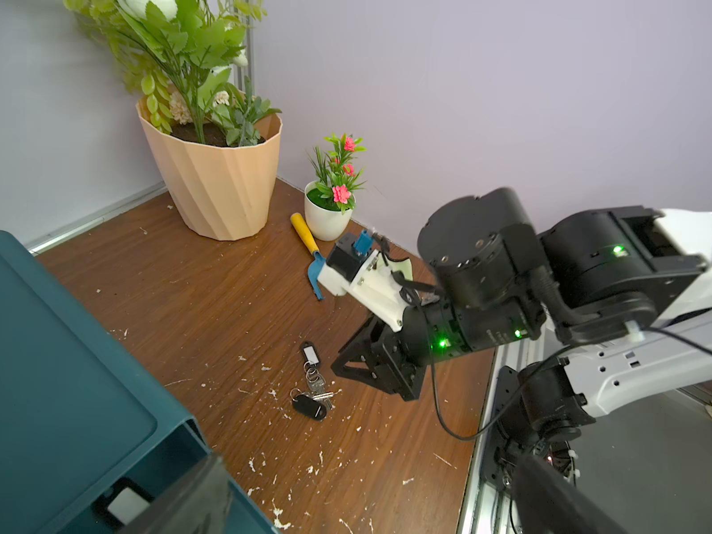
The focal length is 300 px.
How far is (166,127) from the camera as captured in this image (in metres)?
0.479

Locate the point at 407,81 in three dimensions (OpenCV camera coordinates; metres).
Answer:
(0.089, -0.291, 0.526)

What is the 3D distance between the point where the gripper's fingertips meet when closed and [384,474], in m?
0.346

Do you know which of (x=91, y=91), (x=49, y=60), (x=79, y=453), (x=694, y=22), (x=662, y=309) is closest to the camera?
(x=79, y=453)

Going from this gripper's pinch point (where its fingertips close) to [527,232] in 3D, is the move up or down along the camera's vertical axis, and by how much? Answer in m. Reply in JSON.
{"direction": "up", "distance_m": 0.075}

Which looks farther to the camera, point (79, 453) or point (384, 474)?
point (384, 474)

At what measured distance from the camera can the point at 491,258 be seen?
17.7 centimetres

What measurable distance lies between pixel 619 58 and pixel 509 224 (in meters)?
0.412

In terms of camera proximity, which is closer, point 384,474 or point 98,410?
point 98,410

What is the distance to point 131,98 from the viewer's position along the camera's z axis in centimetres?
52.2

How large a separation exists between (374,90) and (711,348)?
56.1 cm

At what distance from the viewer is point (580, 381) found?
0.340 meters

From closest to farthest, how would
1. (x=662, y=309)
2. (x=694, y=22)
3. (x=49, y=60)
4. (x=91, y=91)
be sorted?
(x=662, y=309) < (x=694, y=22) < (x=49, y=60) < (x=91, y=91)

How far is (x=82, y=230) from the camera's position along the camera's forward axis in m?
0.515

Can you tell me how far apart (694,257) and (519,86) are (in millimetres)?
373

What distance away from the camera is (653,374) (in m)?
0.294

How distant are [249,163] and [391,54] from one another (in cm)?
28.9

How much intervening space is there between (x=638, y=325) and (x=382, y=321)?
7.30 inches

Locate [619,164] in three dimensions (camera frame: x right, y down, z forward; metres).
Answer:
(0.404, -0.146, 0.453)

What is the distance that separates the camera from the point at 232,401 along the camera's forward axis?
1.284 ft

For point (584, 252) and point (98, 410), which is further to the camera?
point (584, 252)

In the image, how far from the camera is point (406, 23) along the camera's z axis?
19.17 inches

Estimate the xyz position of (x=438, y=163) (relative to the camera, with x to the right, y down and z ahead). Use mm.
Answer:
(158, -179, 573)

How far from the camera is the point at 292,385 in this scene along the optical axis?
422mm

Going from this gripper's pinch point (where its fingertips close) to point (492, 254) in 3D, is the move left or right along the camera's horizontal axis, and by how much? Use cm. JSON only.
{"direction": "right", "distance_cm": 7.8}

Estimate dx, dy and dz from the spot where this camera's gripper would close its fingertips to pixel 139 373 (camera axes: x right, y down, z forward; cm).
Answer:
(-13.8, 0.4, 9.5)

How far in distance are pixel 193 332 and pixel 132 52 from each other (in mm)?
354
